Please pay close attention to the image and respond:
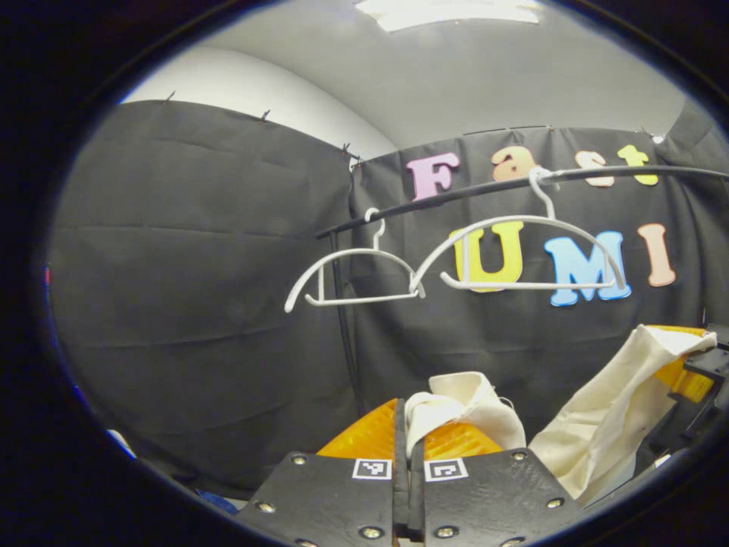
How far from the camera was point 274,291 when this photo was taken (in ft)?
2.865

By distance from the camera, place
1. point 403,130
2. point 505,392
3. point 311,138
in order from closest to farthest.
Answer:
point 505,392 < point 311,138 < point 403,130

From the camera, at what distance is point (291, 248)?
967 millimetres

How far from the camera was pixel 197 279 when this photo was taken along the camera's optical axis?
2.191 ft

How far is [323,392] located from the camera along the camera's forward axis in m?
0.897

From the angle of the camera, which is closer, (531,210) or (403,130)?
(531,210)

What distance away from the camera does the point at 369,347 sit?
99.3 cm

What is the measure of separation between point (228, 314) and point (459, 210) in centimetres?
100.4

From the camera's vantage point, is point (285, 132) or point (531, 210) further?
point (285, 132)

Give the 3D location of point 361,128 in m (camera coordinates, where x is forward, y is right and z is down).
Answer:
(2.249, -0.114, -1.805)

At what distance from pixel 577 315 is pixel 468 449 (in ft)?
2.898

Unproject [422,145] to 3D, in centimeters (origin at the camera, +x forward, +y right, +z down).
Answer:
(116.3, 29.4, -82.1)

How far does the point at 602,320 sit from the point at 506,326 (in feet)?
1.281

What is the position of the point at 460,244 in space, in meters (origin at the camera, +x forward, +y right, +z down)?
(0.891, 0.373, -0.133)

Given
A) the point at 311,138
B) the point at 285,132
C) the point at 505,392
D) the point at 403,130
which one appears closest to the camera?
the point at 505,392

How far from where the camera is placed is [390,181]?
120.1cm

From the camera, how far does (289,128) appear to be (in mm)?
1082

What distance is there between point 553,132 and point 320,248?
1.348 metres

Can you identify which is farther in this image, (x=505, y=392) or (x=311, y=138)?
(x=311, y=138)

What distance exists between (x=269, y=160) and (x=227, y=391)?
3.552ft

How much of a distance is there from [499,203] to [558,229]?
277 mm

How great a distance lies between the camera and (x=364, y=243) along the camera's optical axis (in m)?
1.144

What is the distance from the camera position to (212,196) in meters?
0.742
